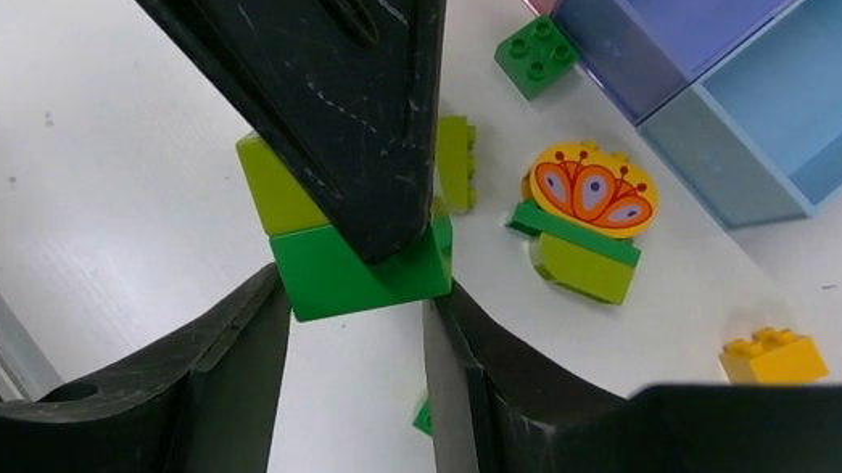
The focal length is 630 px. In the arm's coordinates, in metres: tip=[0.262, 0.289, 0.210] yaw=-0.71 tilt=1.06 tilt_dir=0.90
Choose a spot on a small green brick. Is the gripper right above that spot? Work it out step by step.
Small green brick: pixel (536, 57)
Spot straight below the gripper: (353, 279)
Error right in the picture ≈ 0.076 m
Error up in the picture ≈ 0.127 m
Picture right, in the arm's axes = (cos(yaw), sin(yaw)) = (cos(-0.71), sin(-0.71)) = (0.758, -0.652)
Picture up, in the arm's axes = (-sin(yaw), cos(yaw)) = (0.652, 0.758)
Move = error right · picture right + error up · picture up = 0.076 · (0.758, -0.652) + 0.127 · (0.652, 0.758) = (0.140, 0.047) m
Target = tip + move = (0.262, 0.289) + (0.140, 0.047) = (0.402, 0.336) m
Distance to move = √(0.140² + 0.047²) = 0.148 m
Lined up (within 0.02 m)? 0.148 ≥ 0.02, so no
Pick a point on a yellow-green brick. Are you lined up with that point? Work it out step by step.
Yellow-green brick: pixel (287, 209)
Spot straight below the gripper: (353, 279)
Error right in the picture ≈ -0.008 m
Error up in the picture ≈ 0.011 m
Picture right, in the arm's axes = (cos(yaw), sin(yaw)) = (cos(-0.71), sin(-0.71)) = (0.758, -0.652)
Picture up, in the arm's axes = (-sin(yaw), cos(yaw)) = (0.652, 0.758)
Move = error right · picture right + error up · picture up = -0.008 · (0.758, -0.652) + 0.011 · (0.652, 0.758) = (0.001, 0.014) m
Target = tip + move = (0.262, 0.289) + (0.001, 0.014) = (0.263, 0.303) m
Distance to move = √(0.001² + 0.014²) = 0.014 m
Lined up (within 0.02 m)? 0.014 < 0.02, so yes
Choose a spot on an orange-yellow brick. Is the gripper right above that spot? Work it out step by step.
Orange-yellow brick: pixel (784, 356)
Spot straight below the gripper: (353, 279)
Error right in the picture ≈ 0.182 m
Error up in the picture ≈ -0.027 m
Picture right, in the arm's axes = (cos(yaw), sin(yaw)) = (cos(-0.71), sin(-0.71)) = (0.758, -0.652)
Picture up, in the arm's axes = (-sin(yaw), cos(yaw)) = (0.652, 0.758)
Move = error right · picture right + error up · picture up = 0.182 · (0.758, -0.652) + (-0.027) · (0.652, 0.758) = (0.120, -0.139) m
Target = tip + move = (0.262, 0.289) + (0.120, -0.139) = (0.382, 0.150) m
Distance to move = √(0.120² + (-0.139)²) = 0.184 m
Lined up (within 0.02 m)? 0.184 ≥ 0.02, so no
